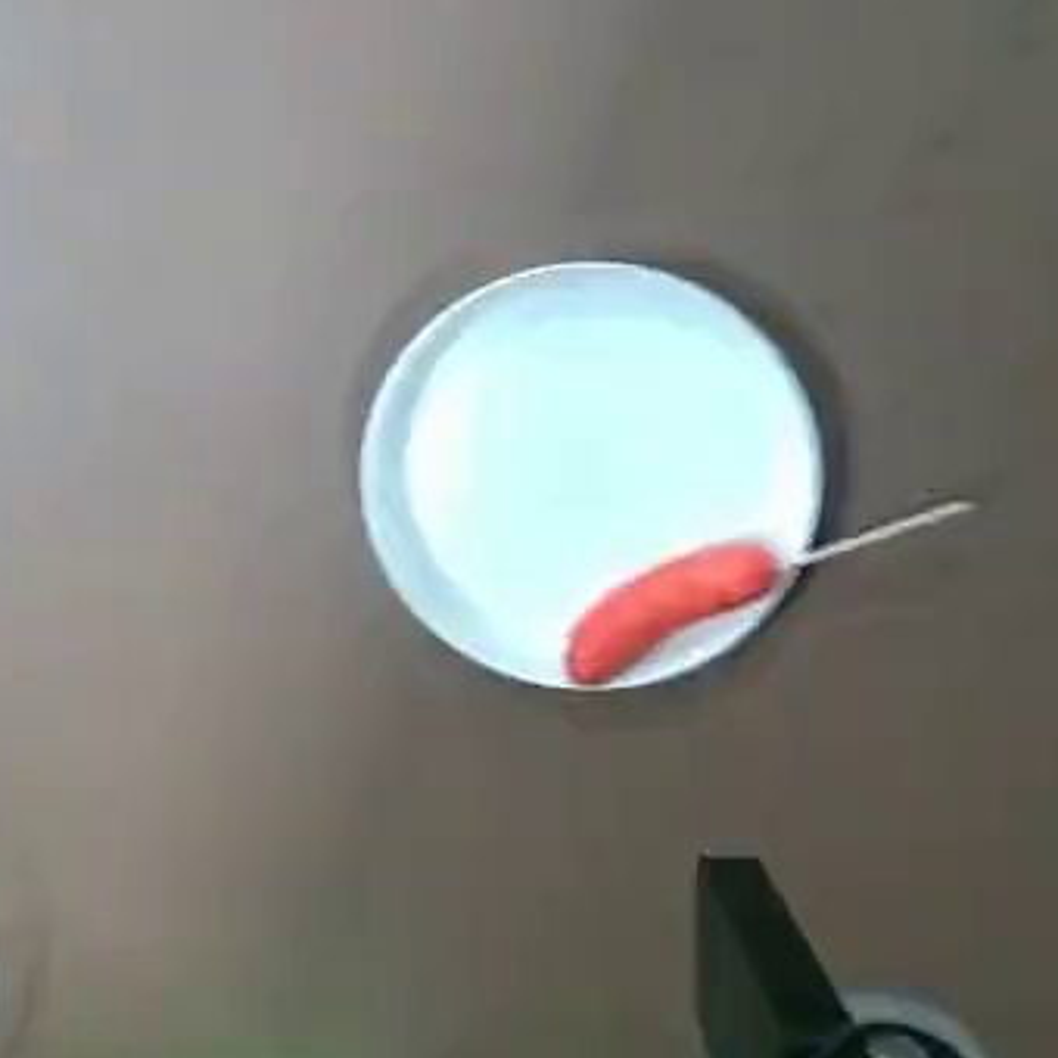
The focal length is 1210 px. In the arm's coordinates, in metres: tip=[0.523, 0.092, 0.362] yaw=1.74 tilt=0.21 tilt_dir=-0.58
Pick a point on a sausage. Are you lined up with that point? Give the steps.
Sausage: at (673, 611)
Where the gripper would land: (522, 348)
Gap right in the picture ≈ 0.064 m
Gap up in the picture ≈ -0.103 m
Picture right, in the arm's axes = (cos(yaw), sin(yaw)) = (cos(1.74), sin(1.74)) = (-0.168, 0.986)
Picture up, in the arm's axes = (-sin(yaw), cos(yaw)) = (-0.986, -0.168)
Move = gap right × picture right + gap up × picture up = 0.064 × (-0.168, 0.986) + (-0.103) × (-0.986, -0.168) = (0.091, 0.080) m
Goal = tip + move = (0.523, 0.092) + (0.091, 0.080) = (0.614, 0.172) m
Length of the move = √(0.091² + 0.080²) = 0.121 m
Lined up (within 0.02 m)? 0.121 ≥ 0.02, so no
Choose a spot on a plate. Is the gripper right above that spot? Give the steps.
Plate: at (490, 443)
Where the gripper would land: (522, 348)
Gap right in the picture ≈ -0.014 m
Gap up in the picture ≈ -0.040 m
Picture right, in the arm's axes = (cos(yaw), sin(yaw)) = (cos(1.74), sin(1.74)) = (-0.168, 0.986)
Picture up, in the arm's axes = (-sin(yaw), cos(yaw)) = (-0.986, -0.168)
Move = gap right × picture right + gap up × picture up = -0.014 × (-0.168, 0.986) + (-0.040) × (-0.986, -0.168) = (0.042, -0.007) m
Goal = tip + move = (0.523, 0.092) + (0.042, -0.007) = (0.565, 0.085) m
Length of the move = √(0.042² + (-0.007)²) = 0.043 m
Lined up (within 0.02 m)? 0.043 ≥ 0.02, so no
